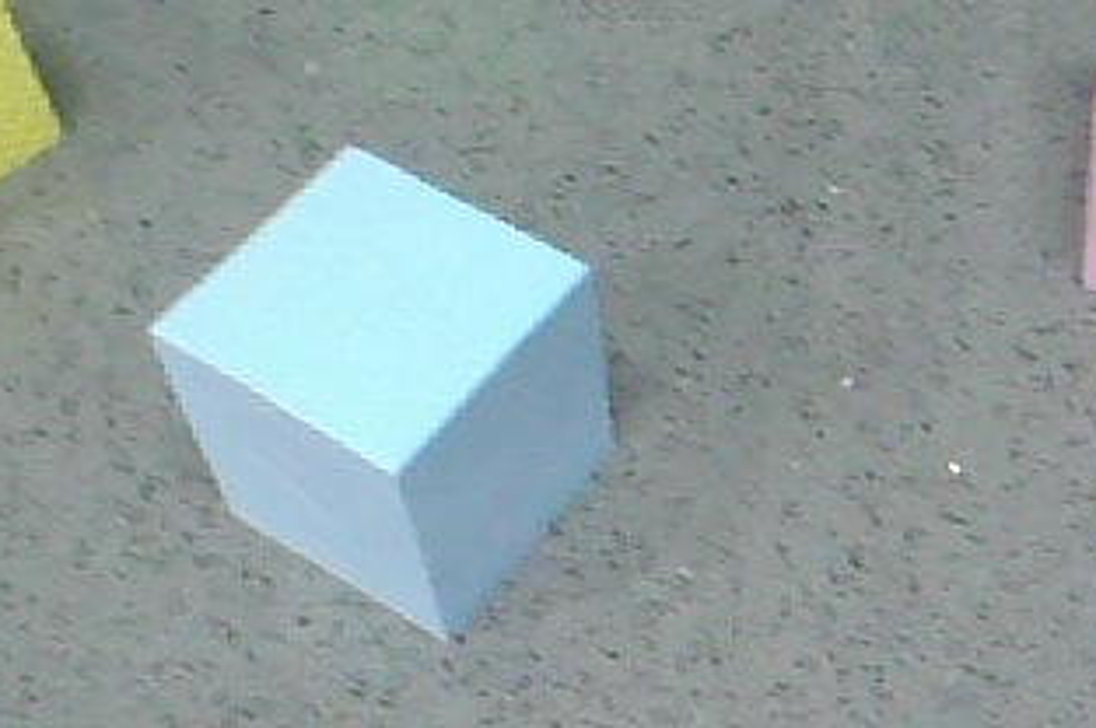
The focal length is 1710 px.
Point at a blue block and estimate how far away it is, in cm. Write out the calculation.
Pixel: (383, 369)
Edge pixels: (241, 248), (558, 512)
Size in pixels = sqrt((558 - 241)^2 + (512 - 248)^2) = 413 px
True size ≈ 8.3 cm
Depth = focal length * true size / size in pixels = 1710 * 8.3 / 413 = 34.4 cm
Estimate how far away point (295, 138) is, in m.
0.436
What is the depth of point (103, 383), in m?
0.390
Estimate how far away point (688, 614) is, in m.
0.355
